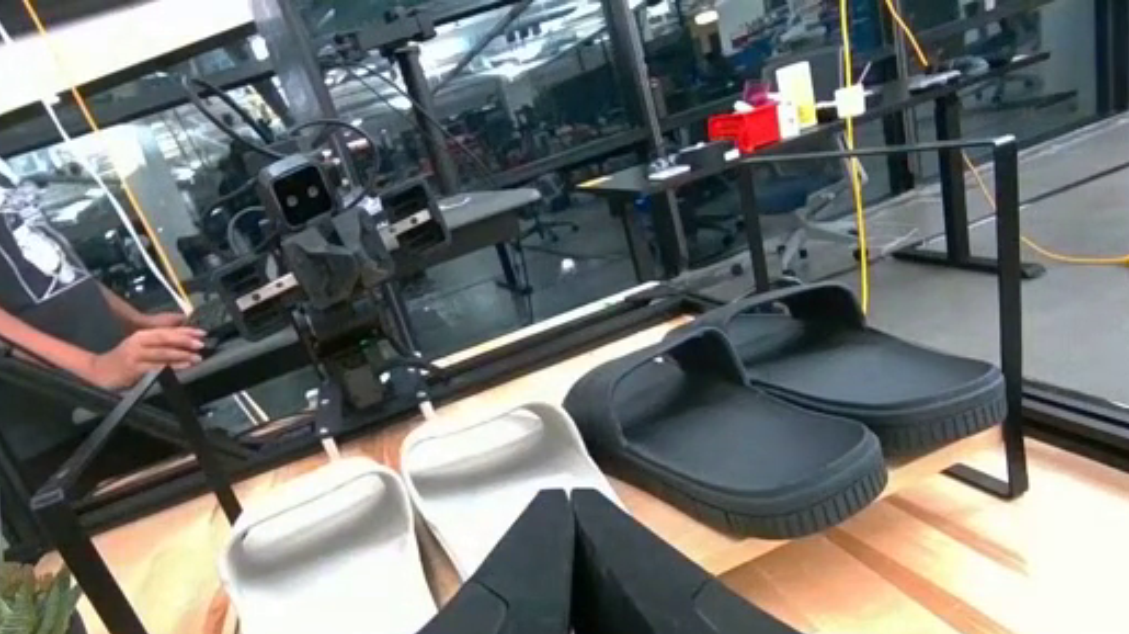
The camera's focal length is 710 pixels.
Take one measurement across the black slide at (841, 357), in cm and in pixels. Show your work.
Real span ~ 14.4 cm
Opposite edges: (734, 302), (981, 430)
Span in the image = sqrt((981 - 734)**2 + (430 - 302)**2) = 278 px
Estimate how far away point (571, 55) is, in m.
3.643
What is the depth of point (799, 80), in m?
2.435
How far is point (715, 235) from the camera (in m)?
3.943
